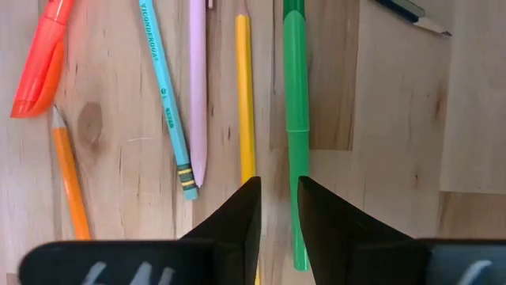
The distance from the fingertips to the green pen at (294, 103) is 4.5 cm.
